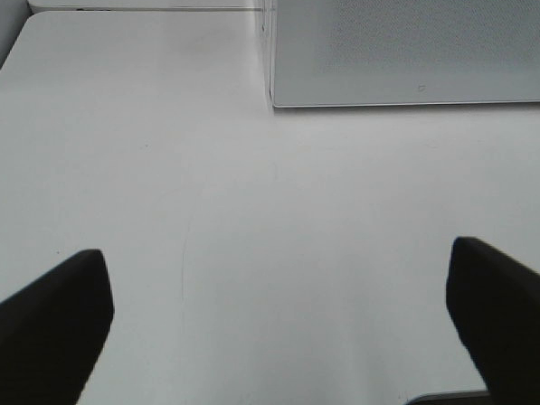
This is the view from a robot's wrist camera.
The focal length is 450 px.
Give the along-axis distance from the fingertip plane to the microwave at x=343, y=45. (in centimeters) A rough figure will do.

39 cm

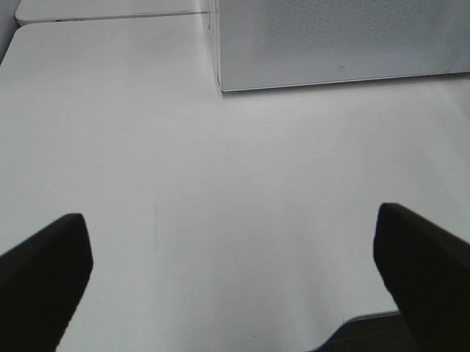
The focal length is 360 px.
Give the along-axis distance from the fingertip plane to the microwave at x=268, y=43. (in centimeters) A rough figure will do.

39 cm

